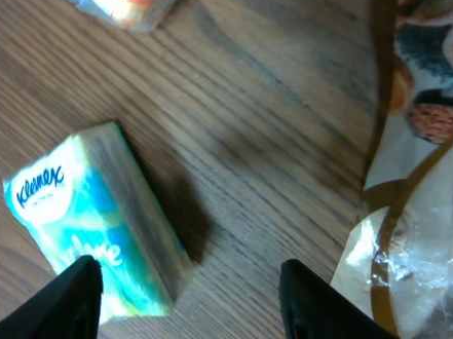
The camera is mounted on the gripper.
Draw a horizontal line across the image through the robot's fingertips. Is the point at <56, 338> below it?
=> yes
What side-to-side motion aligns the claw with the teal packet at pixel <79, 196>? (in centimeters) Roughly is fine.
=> 4 to the left
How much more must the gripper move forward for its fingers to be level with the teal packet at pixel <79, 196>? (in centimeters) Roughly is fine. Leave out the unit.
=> 3
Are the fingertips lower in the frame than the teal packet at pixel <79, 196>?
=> yes
